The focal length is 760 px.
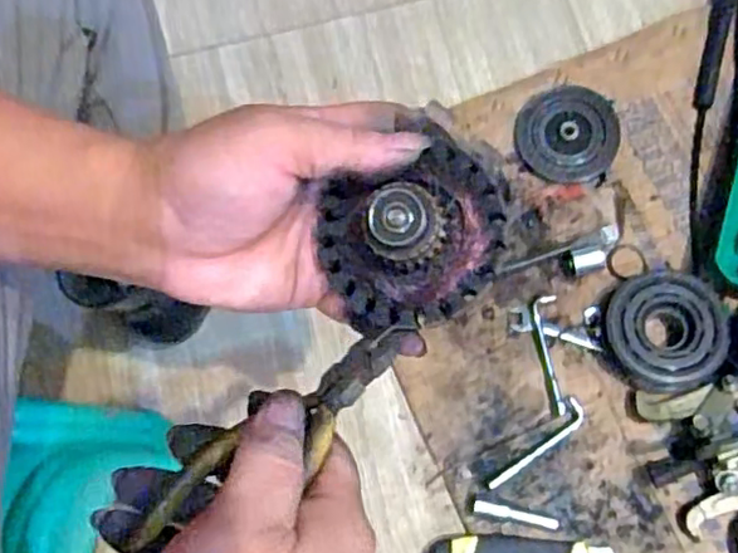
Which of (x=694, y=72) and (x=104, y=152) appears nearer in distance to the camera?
(x=104, y=152)

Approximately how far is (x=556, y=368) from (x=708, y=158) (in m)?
0.28

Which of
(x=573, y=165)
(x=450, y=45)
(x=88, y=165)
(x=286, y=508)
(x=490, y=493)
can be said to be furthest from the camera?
(x=450, y=45)

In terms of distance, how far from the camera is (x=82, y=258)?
0.31 meters

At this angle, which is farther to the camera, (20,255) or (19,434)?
(19,434)

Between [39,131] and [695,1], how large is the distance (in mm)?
790

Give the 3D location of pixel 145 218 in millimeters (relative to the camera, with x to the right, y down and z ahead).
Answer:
(-84, -21, 296)

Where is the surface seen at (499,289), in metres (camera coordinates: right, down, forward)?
(0.130, 0.014, 0.745)

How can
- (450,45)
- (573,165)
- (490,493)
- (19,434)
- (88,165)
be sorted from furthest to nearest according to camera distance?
(450,45) > (573,165) > (490,493) > (19,434) > (88,165)

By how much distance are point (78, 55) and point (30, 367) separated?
450 mm

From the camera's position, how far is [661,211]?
0.76 meters

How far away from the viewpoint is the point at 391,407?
2.377 feet

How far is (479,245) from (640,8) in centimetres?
68.2

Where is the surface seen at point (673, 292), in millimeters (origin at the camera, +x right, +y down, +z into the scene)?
(286, 15, 695)

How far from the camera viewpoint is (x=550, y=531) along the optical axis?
65.8 centimetres

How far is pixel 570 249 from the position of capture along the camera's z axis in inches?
29.33

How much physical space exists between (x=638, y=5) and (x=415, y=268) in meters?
0.69

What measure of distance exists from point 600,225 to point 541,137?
11.4cm

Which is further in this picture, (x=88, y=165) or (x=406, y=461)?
(x=406, y=461)

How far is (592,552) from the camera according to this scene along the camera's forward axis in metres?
0.65

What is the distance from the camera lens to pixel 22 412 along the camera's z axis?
1.783 ft

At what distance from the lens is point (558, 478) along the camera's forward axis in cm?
67.9

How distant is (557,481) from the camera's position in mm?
678
